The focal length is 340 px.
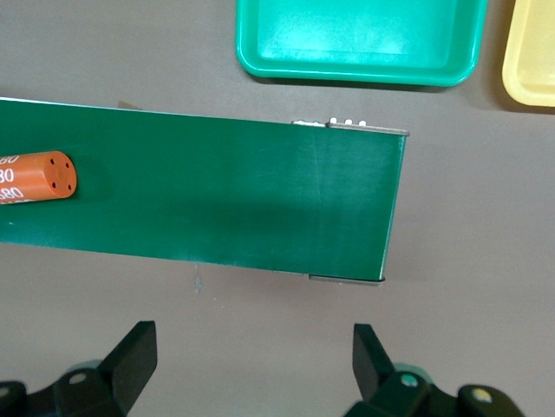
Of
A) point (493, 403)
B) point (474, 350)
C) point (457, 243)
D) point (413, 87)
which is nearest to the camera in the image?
point (493, 403)

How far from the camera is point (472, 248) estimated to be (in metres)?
0.411

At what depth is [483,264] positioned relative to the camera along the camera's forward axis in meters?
0.415

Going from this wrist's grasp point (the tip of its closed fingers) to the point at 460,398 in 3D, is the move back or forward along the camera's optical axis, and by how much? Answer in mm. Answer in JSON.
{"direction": "back", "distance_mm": 67}

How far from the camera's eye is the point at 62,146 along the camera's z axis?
333 mm

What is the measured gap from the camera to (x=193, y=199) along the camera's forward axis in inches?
13.28

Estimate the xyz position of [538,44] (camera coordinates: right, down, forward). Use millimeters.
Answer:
(278, -177, 358)

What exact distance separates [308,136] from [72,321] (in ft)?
1.326

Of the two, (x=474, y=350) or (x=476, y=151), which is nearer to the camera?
(x=476, y=151)

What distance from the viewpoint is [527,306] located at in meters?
0.424

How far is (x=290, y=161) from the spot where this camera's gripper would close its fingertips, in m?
0.196

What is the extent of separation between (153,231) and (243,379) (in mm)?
256

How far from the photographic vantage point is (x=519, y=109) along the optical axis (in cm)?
37.4

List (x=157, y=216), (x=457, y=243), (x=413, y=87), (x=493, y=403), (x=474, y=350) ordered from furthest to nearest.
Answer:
(x=474, y=350), (x=457, y=243), (x=413, y=87), (x=157, y=216), (x=493, y=403)

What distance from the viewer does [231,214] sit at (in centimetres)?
33.9

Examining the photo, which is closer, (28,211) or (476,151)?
(28,211)

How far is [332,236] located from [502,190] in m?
0.223

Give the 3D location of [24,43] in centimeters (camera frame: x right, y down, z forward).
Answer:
(-29.2, -19.1, 38.1)

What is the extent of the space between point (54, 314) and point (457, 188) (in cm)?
54.8

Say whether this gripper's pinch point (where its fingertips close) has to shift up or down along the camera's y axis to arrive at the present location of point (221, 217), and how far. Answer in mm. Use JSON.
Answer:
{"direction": "up", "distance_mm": 52}

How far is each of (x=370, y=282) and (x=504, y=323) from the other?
0.223 metres

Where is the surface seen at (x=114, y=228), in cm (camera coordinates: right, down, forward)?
(-17.2, 2.0, 34.7)

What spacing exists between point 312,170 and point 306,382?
0.307m

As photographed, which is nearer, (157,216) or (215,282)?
(157,216)

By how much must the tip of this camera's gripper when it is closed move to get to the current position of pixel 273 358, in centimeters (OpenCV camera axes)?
(0.2, 14.1, 29.0)

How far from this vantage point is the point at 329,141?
32.1 centimetres

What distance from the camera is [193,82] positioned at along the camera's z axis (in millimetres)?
383
